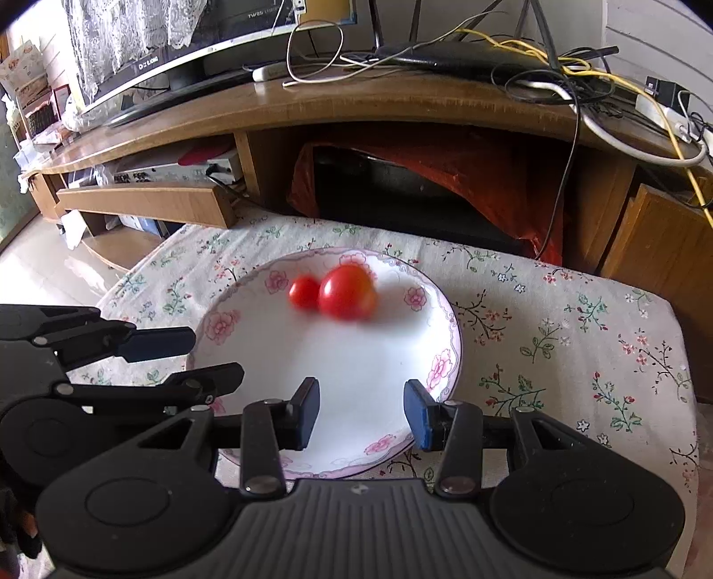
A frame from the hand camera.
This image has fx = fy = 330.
Q1. What distance separates the floral tablecloth @ (579, 339) from the camera, in cm?
A1. 21.8 centimeters

Q2. Which is the more distant of the spot at pixel (150, 398) and the larger red tomato @ (348, 292)?
A2. the larger red tomato @ (348, 292)

Q3. Tell me whether the spot at pixel (455, 327) is closer to the camera than the small red tomato @ (304, 292).
A3. yes

